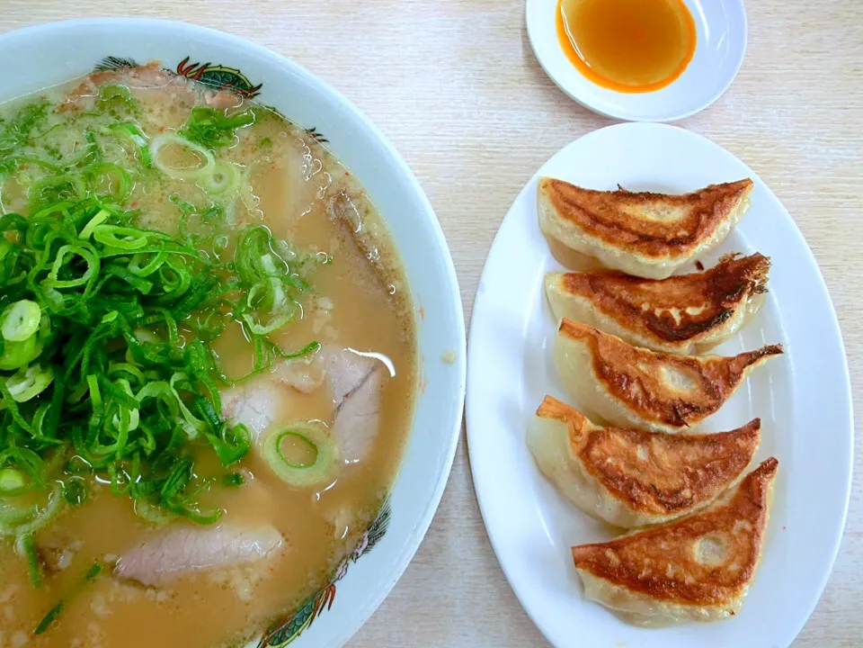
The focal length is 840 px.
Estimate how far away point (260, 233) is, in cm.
30.5
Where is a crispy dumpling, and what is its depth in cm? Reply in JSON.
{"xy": [636, 464], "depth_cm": 31.2}
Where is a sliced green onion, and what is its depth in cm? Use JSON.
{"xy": [301, 445], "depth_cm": 29.9}
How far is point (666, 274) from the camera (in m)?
0.335
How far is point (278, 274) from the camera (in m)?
0.304
